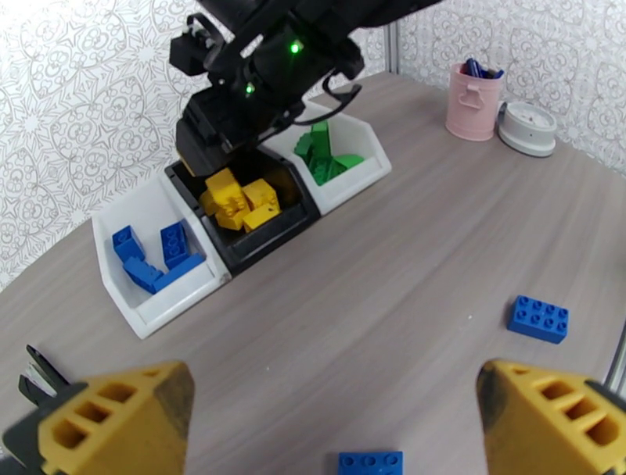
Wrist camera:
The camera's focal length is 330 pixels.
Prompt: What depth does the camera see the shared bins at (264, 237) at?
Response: That's 34.0 cm.

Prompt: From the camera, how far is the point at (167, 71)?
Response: Depth: 47.5 cm.

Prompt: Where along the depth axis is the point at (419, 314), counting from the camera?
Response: It's roughly 29.7 cm from the lens.

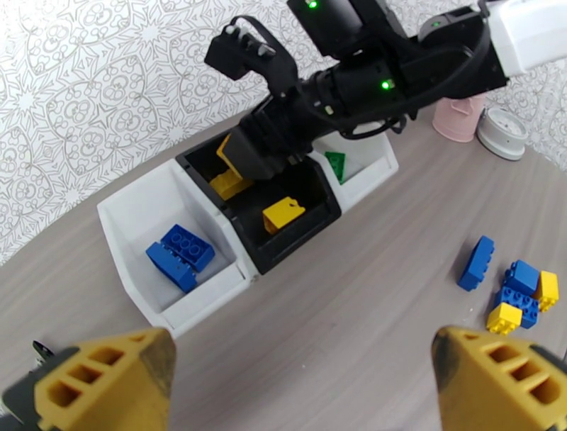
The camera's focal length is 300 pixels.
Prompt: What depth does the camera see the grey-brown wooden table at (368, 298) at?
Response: That's 30.1 cm.

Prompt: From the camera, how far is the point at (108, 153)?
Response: Depth: 44.7 cm.

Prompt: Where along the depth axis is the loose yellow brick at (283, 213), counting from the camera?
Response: It's roughly 34.1 cm from the lens.

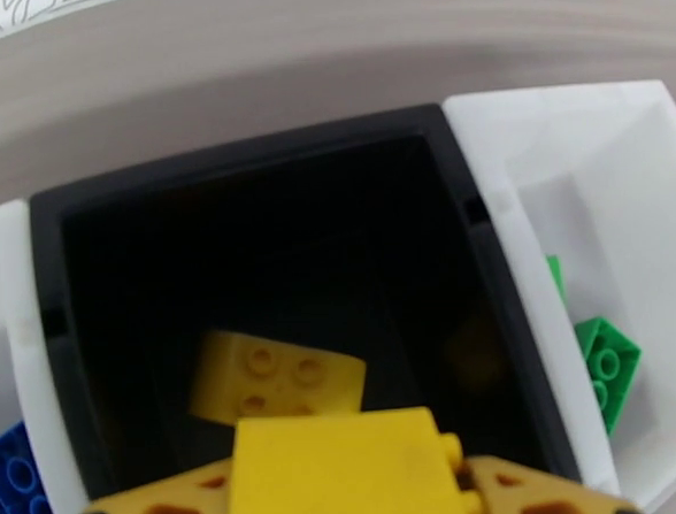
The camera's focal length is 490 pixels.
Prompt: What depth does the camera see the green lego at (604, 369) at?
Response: That's 18.4 cm.

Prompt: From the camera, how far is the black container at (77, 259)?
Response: Depth: 11.0 cm.

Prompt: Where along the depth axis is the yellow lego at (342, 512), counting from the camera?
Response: It's roughly 6.4 cm from the lens.

